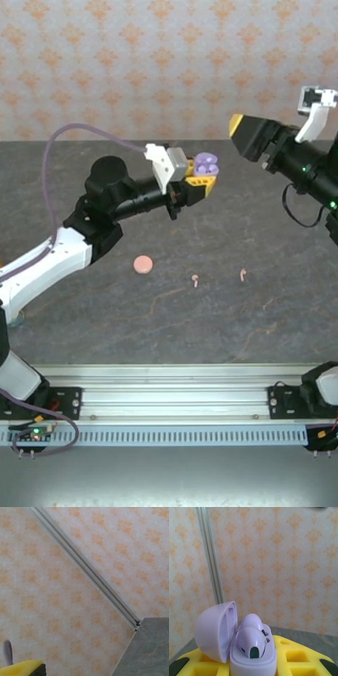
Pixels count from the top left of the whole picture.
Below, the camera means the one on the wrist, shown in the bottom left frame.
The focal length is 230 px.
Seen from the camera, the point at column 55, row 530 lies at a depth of 34.8 inches.
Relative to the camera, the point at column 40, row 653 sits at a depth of 32.7 inches.
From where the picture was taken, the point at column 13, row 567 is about 32.0 inches away.
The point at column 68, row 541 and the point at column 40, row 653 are 16.5 inches apart.
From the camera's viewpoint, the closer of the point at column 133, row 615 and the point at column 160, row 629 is the point at column 160, row 629.
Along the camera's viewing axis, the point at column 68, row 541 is 35.5 inches out.
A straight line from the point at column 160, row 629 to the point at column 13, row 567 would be 22.7 inches long.
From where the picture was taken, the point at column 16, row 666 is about 3.5 inches away.
